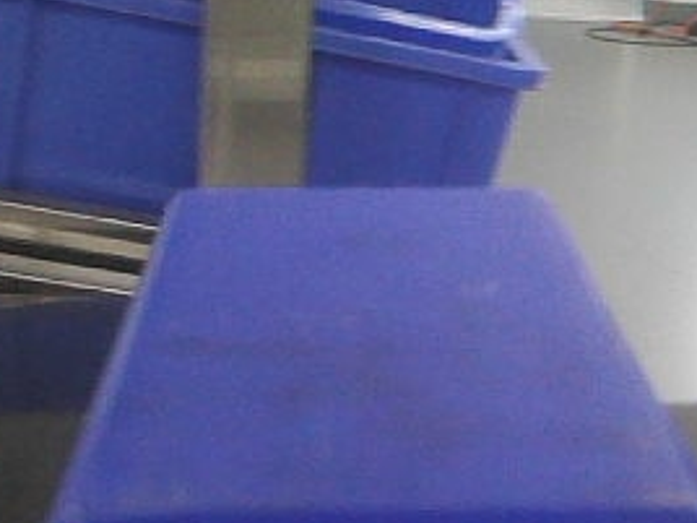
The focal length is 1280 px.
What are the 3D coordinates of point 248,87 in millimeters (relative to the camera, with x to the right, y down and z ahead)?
(-60, -104, 766)

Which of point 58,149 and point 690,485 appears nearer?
point 690,485

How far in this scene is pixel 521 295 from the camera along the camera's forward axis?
98 mm

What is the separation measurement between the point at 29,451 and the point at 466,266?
36mm

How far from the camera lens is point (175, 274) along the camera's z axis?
0.103 metres

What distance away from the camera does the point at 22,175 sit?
85.1cm

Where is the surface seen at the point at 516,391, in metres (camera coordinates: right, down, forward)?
(0.011, 0.008, 0.086)

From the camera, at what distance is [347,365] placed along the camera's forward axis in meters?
0.089

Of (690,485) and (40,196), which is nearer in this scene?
(690,485)

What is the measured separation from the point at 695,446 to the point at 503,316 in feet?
0.063

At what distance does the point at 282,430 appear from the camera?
0.082 meters

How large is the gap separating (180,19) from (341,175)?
0.146m

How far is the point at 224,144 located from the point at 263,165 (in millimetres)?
27

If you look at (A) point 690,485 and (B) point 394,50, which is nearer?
(A) point 690,485

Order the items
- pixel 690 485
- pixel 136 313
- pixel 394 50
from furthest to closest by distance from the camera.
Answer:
pixel 394 50 > pixel 136 313 > pixel 690 485

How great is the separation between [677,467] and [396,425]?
0.056ft

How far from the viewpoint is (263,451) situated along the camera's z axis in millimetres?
80

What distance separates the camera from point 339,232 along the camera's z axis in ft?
0.358

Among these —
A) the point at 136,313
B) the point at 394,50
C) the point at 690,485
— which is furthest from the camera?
the point at 394,50

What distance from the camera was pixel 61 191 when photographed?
85.8 cm

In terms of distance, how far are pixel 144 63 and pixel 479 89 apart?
22.0 centimetres

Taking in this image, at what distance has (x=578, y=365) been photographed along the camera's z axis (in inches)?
3.49

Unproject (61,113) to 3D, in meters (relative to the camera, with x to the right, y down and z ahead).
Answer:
(-0.187, -0.097, 0.839)
